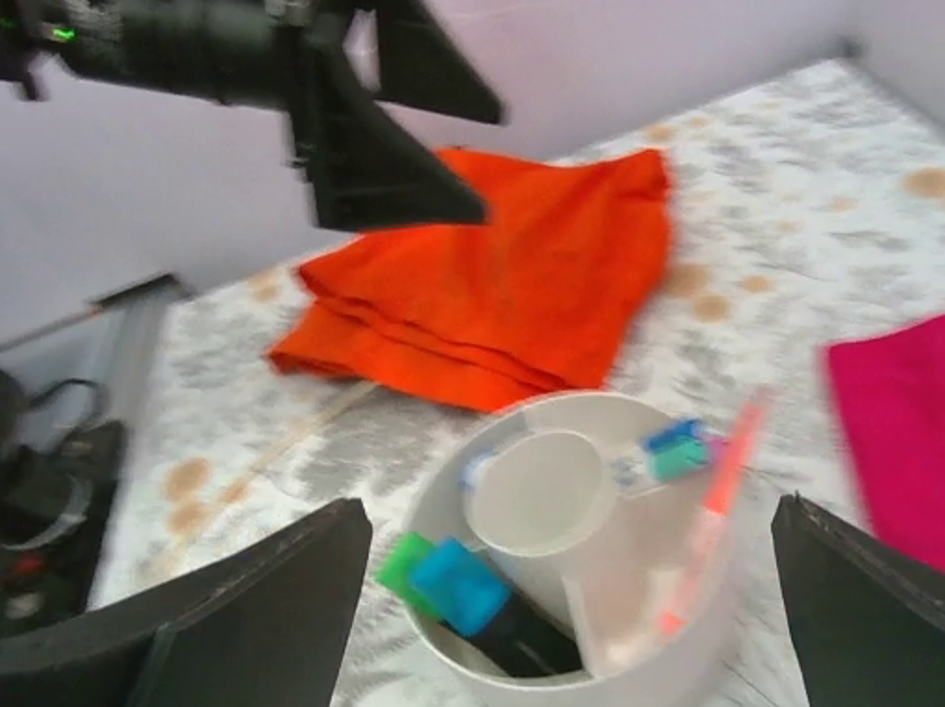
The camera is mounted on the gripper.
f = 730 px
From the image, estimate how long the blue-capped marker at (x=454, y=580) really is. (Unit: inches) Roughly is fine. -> I'd guess 3in.
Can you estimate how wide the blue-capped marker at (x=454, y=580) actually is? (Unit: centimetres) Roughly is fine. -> About 3cm.
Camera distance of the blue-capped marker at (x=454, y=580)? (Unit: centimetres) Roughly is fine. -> I'd estimate 30cm.
